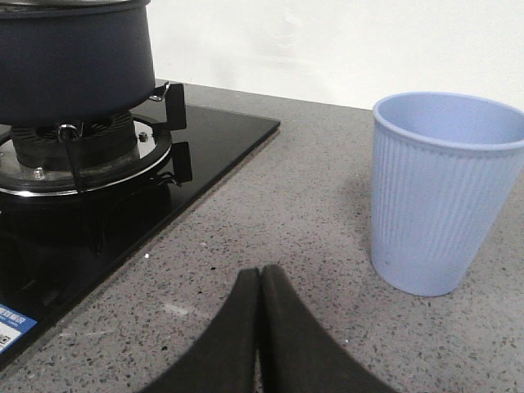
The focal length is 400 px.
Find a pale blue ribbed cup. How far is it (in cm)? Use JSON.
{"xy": [448, 151], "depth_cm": 18.6}
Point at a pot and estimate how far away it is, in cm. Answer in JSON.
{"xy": [77, 61], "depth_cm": 29.4}
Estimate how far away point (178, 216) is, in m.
0.321
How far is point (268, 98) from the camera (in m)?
0.576
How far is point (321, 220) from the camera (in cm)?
31.7
